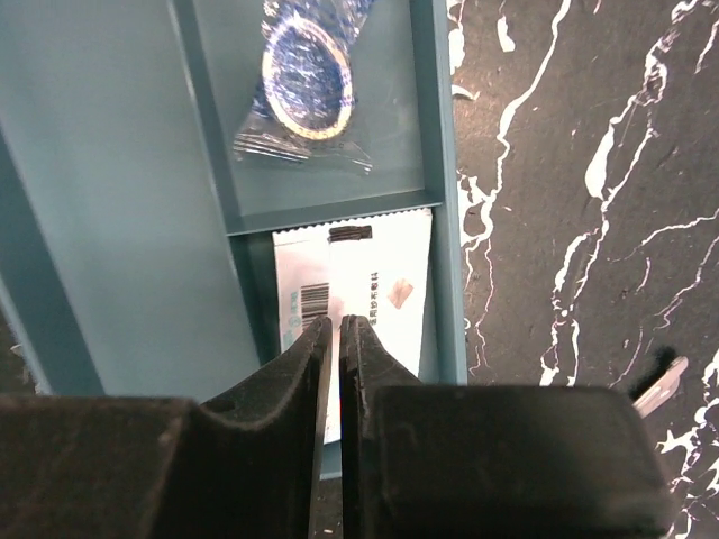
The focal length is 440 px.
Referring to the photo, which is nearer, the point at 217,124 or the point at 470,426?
the point at 470,426

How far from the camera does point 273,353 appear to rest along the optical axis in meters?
0.189

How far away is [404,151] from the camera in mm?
165

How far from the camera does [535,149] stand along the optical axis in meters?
0.171

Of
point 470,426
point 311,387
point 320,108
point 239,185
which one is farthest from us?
point 239,185

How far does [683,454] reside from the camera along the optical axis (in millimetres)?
233

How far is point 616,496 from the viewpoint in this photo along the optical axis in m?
0.029

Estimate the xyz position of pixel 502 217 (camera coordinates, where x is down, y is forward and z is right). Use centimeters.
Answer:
(-2.3, 17.9, 5.8)

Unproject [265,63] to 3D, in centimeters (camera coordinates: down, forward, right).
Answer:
(-6.7, 14.0, -3.0)

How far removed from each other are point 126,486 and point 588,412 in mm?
34

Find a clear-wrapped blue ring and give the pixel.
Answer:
(305,80)

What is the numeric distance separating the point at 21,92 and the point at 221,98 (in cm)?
6.6

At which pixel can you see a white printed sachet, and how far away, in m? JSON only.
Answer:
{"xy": [378, 292], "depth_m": 0.172}

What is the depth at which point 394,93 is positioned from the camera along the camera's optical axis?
15.8 centimetres

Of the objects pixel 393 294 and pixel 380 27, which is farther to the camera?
pixel 393 294

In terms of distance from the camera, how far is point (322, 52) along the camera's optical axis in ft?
0.454

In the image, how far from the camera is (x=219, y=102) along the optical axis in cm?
15.5

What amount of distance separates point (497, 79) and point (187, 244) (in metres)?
0.132

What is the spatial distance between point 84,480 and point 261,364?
15.9 cm
